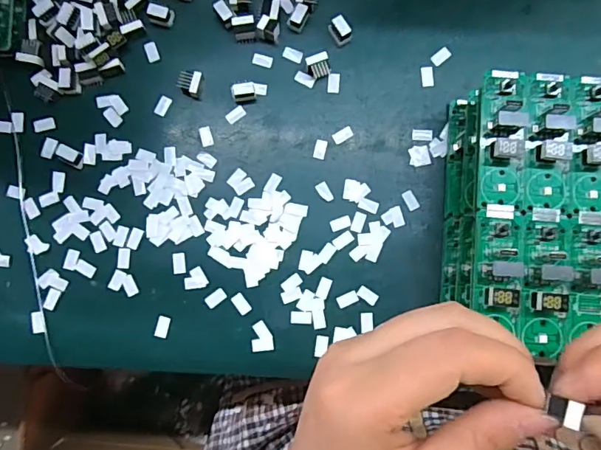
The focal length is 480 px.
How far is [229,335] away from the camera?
26.4 centimetres

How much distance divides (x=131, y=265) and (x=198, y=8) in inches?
6.08

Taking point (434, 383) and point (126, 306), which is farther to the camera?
point (126, 306)

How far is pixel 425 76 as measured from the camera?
0.915 ft

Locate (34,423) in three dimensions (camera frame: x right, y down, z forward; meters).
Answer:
(-0.387, 0.289, 0.702)

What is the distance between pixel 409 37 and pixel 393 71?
0.022 metres

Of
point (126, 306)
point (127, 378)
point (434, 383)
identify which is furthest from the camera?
point (127, 378)

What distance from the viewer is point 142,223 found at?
27.1cm

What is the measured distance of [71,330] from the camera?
0.869 feet

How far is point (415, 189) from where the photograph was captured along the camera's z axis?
27.4 centimetres

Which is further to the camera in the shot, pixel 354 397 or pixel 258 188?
pixel 258 188

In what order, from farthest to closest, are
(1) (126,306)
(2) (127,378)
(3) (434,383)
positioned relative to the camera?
(2) (127,378), (1) (126,306), (3) (434,383)

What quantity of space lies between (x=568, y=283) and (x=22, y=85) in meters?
0.307

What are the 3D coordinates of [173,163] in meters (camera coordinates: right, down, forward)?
(-0.072, -0.035, 0.275)

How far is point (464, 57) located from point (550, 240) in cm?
11.8

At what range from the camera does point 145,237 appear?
10.62 inches

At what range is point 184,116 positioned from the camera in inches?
10.93

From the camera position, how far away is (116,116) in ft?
0.911

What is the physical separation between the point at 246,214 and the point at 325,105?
0.254 ft

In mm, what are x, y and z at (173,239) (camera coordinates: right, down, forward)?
(-71, 8, 270)

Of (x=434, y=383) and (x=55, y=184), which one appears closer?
(x=434, y=383)

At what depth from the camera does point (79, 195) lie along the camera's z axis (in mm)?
274

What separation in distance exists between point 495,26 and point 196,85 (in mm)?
175
